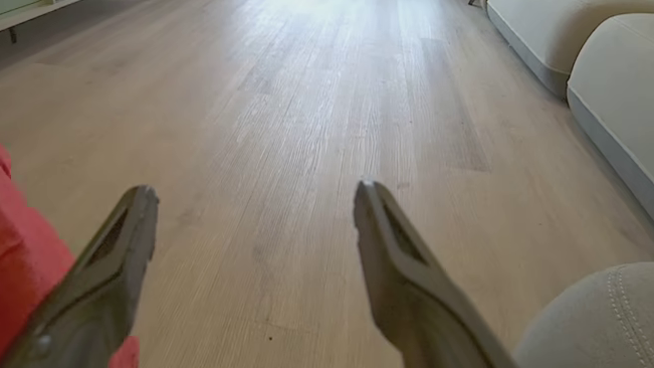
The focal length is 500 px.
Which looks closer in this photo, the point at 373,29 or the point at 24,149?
the point at 24,149

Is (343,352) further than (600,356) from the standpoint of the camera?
Yes

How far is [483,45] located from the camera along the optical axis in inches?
87.21

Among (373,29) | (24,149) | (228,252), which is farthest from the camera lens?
(373,29)

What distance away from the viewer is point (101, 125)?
4.100 ft

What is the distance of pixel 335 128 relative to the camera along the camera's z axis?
1383 millimetres

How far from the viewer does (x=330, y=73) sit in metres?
1.74

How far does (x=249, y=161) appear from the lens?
119.0 centimetres

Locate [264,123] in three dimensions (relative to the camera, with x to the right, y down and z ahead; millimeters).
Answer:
(-174, -169, 1368)

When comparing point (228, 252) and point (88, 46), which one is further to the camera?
point (88, 46)

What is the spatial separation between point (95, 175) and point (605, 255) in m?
1.04

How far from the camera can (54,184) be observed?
39.75 inches

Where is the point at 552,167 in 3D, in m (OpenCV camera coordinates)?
(0.552, -0.047, 1.328)

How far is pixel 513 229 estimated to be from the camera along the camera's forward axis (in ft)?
3.55

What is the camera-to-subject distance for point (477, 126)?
1486 mm

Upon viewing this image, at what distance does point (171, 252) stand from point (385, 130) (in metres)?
0.74

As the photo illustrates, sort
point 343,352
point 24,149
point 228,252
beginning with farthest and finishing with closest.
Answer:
point 24,149
point 228,252
point 343,352

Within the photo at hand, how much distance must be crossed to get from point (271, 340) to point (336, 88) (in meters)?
1.03

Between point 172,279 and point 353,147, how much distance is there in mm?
624

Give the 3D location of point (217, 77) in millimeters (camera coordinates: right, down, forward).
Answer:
(-365, -354, 1603)

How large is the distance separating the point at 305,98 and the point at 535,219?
0.73 m

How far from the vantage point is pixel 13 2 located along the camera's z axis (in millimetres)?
1427

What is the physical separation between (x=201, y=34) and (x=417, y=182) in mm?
1250
